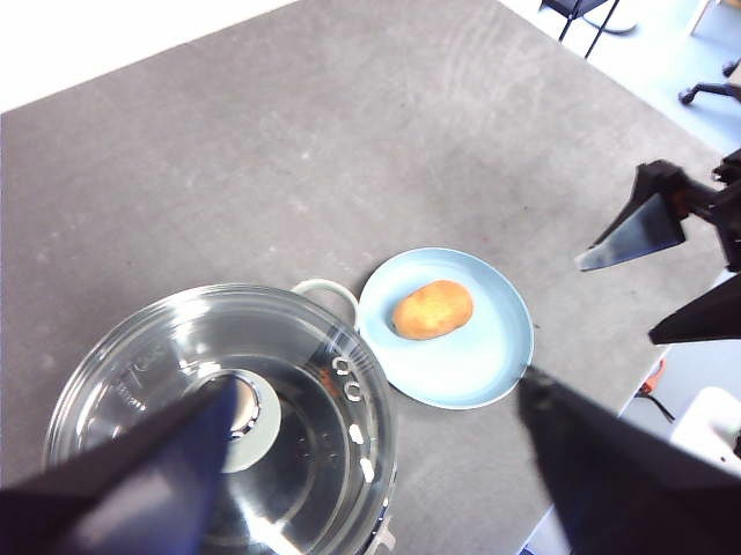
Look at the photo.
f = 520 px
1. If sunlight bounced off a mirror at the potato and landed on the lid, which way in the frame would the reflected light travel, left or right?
left
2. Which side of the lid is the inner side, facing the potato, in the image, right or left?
right
